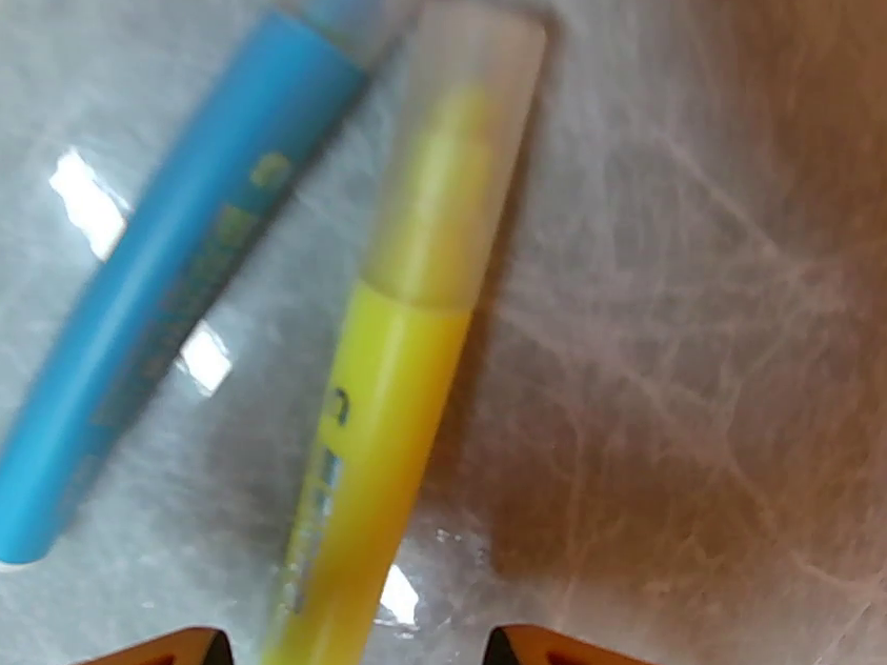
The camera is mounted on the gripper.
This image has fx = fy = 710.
After rotating the photo 90 degrees counterclockwise, is the blue marker at 303,65 higher or lower than the yellow marker at 476,58?
lower
If someone who confuses left with right were asked to point at the object on the right here, which would they point at, the yellow marker at 476,58 or the blue marker at 303,65?
the blue marker
